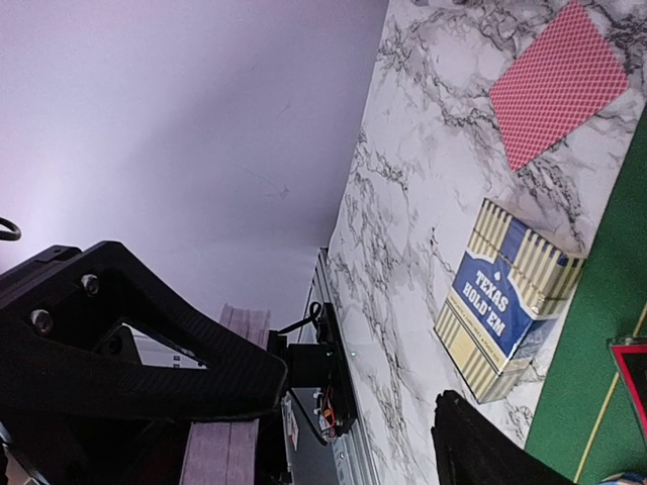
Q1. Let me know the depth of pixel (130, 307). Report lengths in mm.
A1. approx. 97mm

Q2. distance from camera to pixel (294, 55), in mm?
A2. approx. 430mm

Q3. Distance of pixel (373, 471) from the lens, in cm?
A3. approx. 30.1cm

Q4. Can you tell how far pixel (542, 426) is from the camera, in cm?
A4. approx. 12.6cm

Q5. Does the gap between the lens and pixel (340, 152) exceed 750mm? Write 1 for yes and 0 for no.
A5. 0

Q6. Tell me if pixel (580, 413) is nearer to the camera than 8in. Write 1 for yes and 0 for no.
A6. 1

